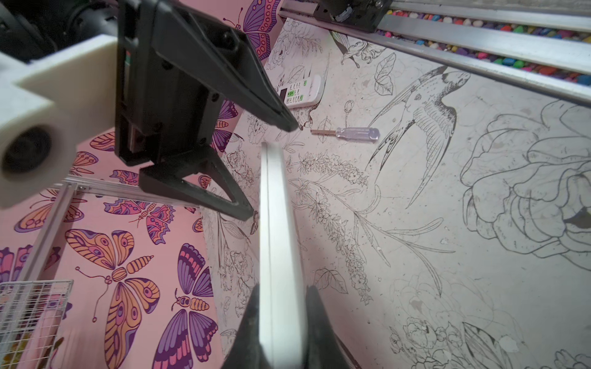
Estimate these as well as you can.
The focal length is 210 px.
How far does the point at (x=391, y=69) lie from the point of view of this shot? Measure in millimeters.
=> 319
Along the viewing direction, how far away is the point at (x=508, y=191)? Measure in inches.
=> 7.9
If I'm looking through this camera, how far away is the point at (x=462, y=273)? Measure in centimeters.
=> 21.4
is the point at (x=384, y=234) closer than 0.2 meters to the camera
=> no
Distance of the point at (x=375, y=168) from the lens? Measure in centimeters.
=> 30.8
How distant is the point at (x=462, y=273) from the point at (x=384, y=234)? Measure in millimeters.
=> 85
